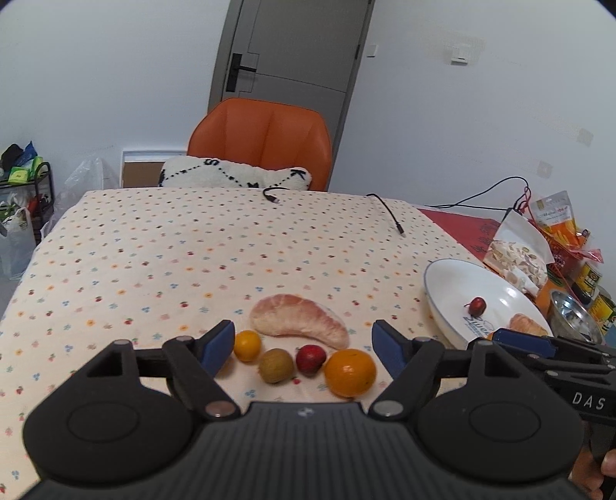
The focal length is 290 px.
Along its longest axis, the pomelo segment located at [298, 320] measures 85 millimetres.
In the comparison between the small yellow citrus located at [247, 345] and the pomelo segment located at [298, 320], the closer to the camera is the small yellow citrus.
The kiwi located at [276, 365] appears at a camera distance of 191 millimetres.
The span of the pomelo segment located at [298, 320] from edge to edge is 35 millimetres.
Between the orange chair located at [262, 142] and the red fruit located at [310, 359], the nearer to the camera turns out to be the red fruit.
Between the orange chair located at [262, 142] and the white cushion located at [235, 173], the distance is 172 millimetres.
